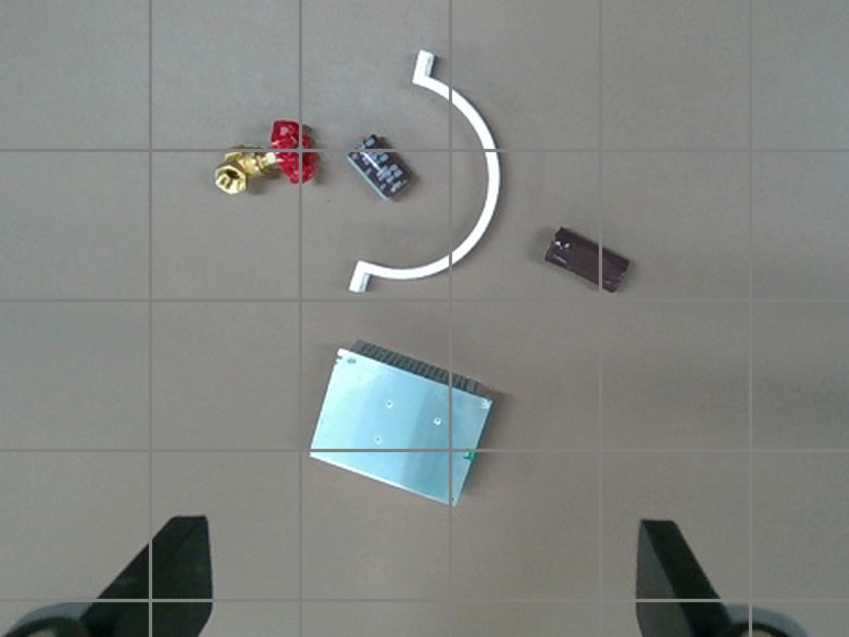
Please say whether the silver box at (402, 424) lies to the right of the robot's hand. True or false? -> False.
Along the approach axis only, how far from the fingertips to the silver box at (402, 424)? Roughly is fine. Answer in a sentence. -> That'd be 17 inches.
